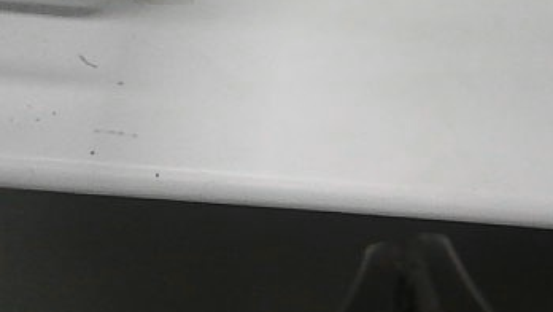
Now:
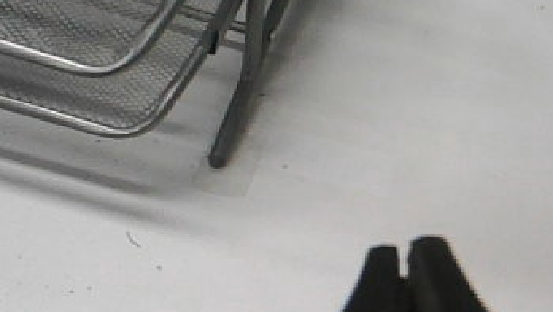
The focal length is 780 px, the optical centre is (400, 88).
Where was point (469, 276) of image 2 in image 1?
[435, 40]
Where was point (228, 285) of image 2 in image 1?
[194, 89]
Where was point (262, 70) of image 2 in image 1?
out of view
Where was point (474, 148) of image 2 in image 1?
out of view
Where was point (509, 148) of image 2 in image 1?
out of view
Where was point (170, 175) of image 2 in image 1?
out of view
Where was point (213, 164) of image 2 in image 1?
out of view
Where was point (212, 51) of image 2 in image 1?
out of view
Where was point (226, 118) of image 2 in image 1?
out of view
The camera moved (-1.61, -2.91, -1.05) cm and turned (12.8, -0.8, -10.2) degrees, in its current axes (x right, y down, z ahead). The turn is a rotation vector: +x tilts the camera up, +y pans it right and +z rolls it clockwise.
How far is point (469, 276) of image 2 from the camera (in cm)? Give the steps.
Match in image 1: (435, 40)
Lens distortion: small
Corrected for the turn = (435, 40) rotated by (-12.8, 0.8, 10.2) degrees = (439, 223)
Shift in y = 223 − 276 = -53 px
Pixels from centre = 223 − 88 = 135 px
Depth = (focal length × move down − pixels from centre × move ahead) / shift = (780 × (-2.91) − 135 × (-1.05)) / (-53) = (-2269.8 − (-141.75)) / (-53) = -2128.05 / (-53) = 40.2 cm
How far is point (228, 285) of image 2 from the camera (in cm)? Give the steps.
Match in image 1: (194, 89)
Lens distortion: small
Corrected for the turn = (194, 89) rotated by (-12.8, 0.8, 10.2) degrees = (189, 228)
Shift in y = 228 − 285 = -57 px
Pixels from centre = 228 − 88 = 140 px
Depth = (focal length × move down − pixels from centre × move ahead) / shift = (780 × (-2.91) − 140 × (-1.05)) / (-57) = (-2269.8 − (-147)) / (-57) = -2122.8 / (-57) = 37.2 cm
